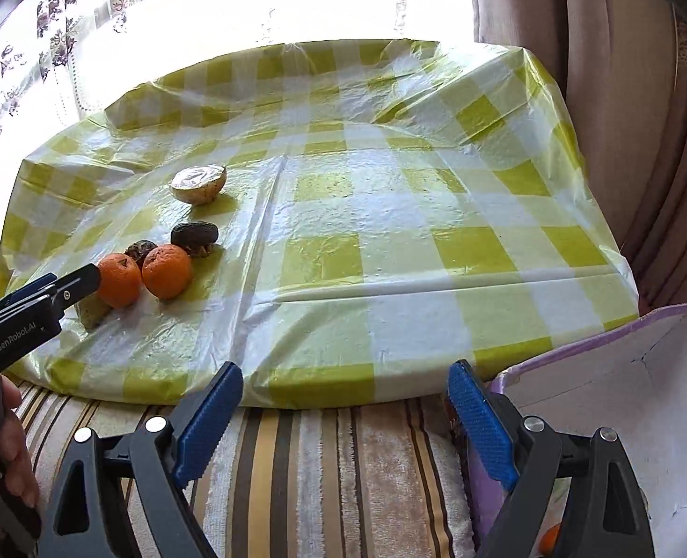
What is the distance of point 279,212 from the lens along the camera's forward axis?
0.840 feet

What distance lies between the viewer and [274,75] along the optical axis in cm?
49.2

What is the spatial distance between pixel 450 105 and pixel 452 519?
1.482 feet

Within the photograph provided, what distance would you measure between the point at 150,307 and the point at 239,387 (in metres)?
0.14

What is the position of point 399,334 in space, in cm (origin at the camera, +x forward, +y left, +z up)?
(16.0, -3.2, -3.1)

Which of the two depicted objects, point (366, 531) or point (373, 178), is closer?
point (366, 531)

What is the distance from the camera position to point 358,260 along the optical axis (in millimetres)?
203

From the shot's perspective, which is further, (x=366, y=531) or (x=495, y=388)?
(x=495, y=388)

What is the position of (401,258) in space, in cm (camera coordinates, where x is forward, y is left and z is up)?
(20.2, -4.1, 1.5)

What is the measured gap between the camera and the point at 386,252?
0.679 feet

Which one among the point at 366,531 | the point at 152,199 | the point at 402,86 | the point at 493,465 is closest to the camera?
the point at 493,465

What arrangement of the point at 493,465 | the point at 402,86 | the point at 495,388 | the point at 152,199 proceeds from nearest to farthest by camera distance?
the point at 493,465
the point at 495,388
the point at 152,199
the point at 402,86

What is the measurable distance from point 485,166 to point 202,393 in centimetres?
35.7

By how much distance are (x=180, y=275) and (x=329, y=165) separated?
213mm

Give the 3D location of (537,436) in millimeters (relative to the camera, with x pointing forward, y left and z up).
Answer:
(58, -55, -44)

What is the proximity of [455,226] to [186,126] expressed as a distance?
568 mm

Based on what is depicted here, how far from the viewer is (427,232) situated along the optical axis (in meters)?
0.22

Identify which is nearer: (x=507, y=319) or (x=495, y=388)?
(x=495, y=388)

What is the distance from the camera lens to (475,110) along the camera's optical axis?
1.026 feet

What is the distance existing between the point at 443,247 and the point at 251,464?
19.1cm

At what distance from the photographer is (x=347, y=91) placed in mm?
473

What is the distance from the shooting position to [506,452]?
0.06m

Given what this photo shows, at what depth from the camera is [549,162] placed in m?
0.25
